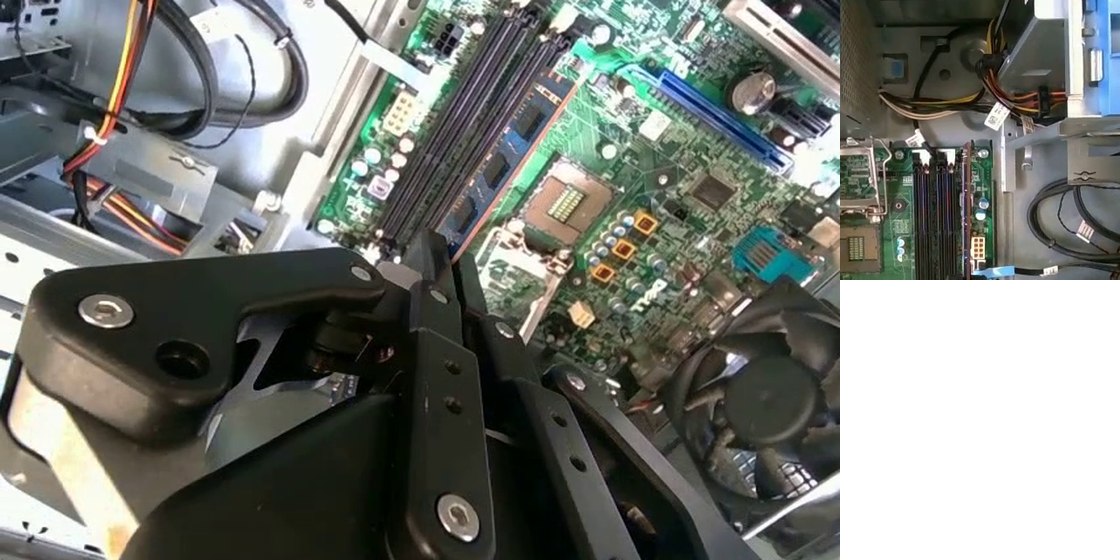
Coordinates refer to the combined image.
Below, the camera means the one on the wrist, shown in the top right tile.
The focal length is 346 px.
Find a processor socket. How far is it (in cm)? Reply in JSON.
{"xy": [857, 249], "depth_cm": 29.9}
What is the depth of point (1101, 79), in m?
0.149
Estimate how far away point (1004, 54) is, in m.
0.231
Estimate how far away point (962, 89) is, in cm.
30.7
